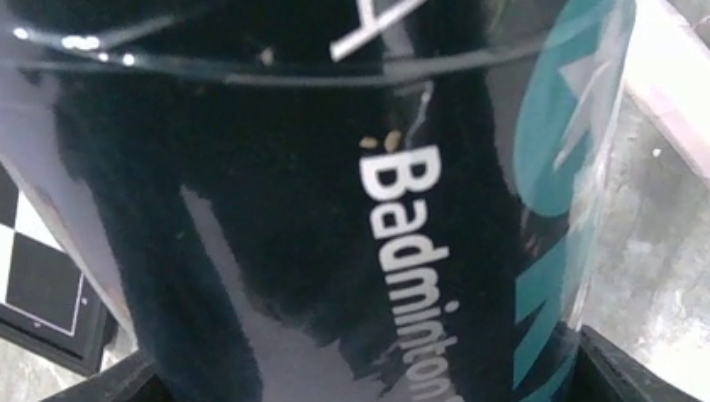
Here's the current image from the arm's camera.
How far off is the tube located at (339, 178) from whoever took this picture? Answer: The distance between the camera and the tube located at (339, 178) comes out to 69 millimeters.
Please tell me the depth of point (199, 202) as seen from the camera. Answer: Seen from the camera, point (199, 202) lies at a depth of 71 millimeters.
Say the depth of point (515, 31). Answer: Seen from the camera, point (515, 31) lies at a depth of 64 millimeters.
Need depth of point (587, 104) from the camera. Answer: From the lens, point (587, 104) is about 75 millimeters away.
Tell me how far into the scene point (429, 253) sits, measured from the camera. Answer: Point (429, 253) is at a depth of 77 millimeters.
The tube located at (339, 178) from point (302, 187), distance? Answer: The segment joining the tube located at (339, 178) and point (302, 187) has a length of 4 millimeters.
Point (302, 187) is how far from the camera? Answer: Relative to the camera, point (302, 187) sits at a depth of 69 millimeters.
